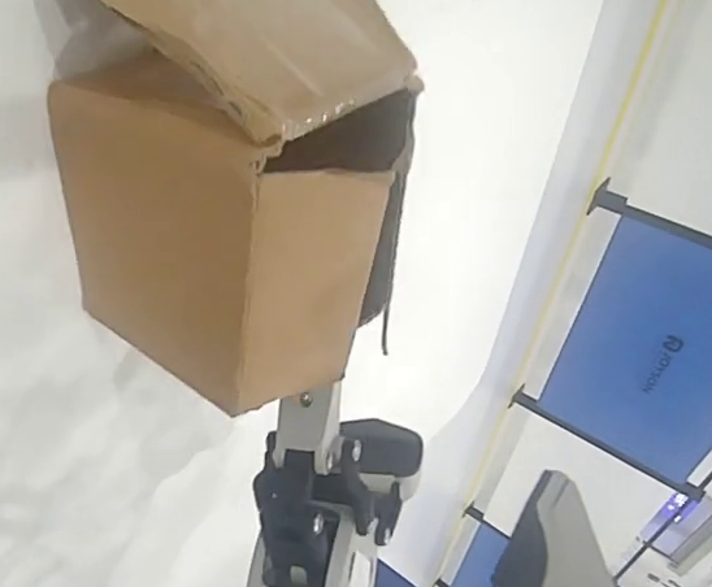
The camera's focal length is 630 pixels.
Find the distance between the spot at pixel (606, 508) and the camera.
Around 406.3 cm
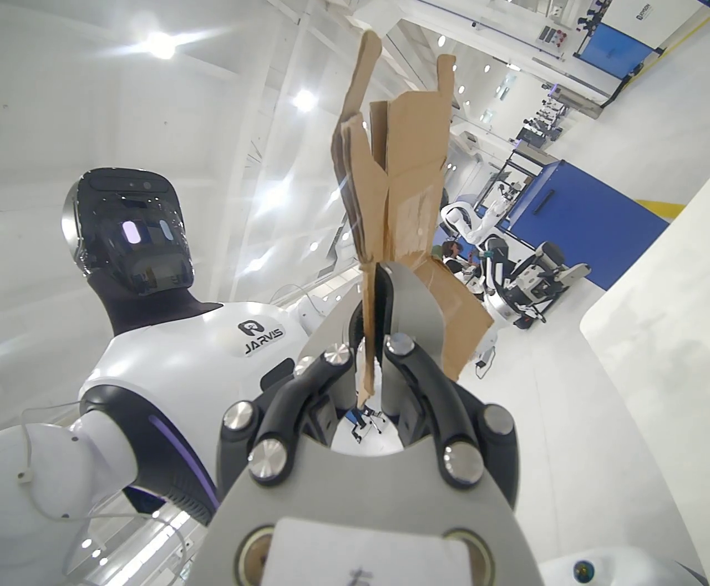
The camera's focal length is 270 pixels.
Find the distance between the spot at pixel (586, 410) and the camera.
Around 137.6 cm
